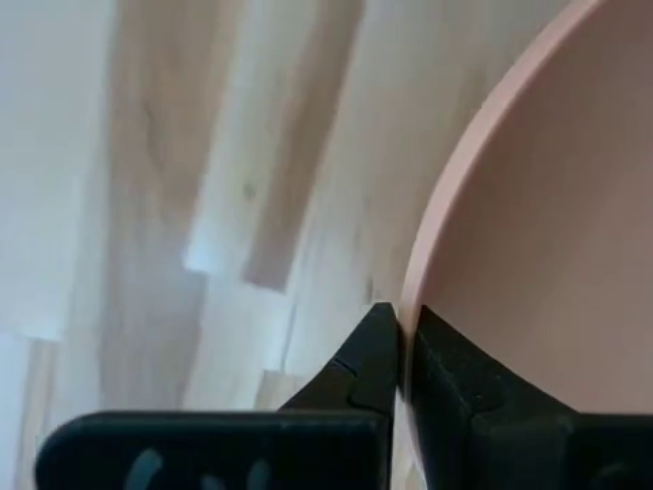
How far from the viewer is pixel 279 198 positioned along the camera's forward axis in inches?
7.55

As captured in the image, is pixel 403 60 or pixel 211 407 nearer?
pixel 403 60

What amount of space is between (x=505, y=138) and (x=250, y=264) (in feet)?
0.432

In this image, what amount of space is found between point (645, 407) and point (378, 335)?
10.8cm

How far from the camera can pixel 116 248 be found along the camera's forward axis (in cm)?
19.5

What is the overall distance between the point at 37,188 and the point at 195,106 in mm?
72

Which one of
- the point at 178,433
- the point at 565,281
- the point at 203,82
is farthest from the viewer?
the point at 203,82

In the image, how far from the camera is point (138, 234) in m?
0.194

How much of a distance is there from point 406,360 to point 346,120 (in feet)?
0.397

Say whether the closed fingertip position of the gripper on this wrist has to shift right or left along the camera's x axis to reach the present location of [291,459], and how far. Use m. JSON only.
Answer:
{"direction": "left", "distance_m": 0.023}

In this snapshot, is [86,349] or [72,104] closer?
[72,104]

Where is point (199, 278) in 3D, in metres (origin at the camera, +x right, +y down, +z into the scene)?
(-0.056, 0.015, 0.200)

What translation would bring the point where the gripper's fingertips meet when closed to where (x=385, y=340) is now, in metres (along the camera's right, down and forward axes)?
(-0.009, -0.002, -0.026)

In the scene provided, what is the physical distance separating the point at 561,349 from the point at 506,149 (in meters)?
0.063

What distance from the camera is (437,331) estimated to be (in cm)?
8.7

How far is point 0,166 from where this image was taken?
0.605 ft

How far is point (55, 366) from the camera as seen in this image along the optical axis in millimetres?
208

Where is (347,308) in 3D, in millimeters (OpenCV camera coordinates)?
(10, 30, 206)

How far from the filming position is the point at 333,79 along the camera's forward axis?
18.0 centimetres

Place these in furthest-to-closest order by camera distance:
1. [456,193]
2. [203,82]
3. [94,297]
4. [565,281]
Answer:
[94,297] > [203,82] > [565,281] > [456,193]

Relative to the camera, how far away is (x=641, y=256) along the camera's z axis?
4.59 inches

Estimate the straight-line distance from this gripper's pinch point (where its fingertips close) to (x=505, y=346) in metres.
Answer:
0.030

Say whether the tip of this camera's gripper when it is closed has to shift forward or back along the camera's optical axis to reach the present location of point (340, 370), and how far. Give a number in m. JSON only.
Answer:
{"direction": "back", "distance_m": 0.038}

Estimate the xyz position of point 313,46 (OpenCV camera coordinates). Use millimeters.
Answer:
(-5, -79, 177)

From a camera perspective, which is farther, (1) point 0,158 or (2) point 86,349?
(2) point 86,349

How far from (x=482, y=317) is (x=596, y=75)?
0.063m

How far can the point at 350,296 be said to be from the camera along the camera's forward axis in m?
0.205
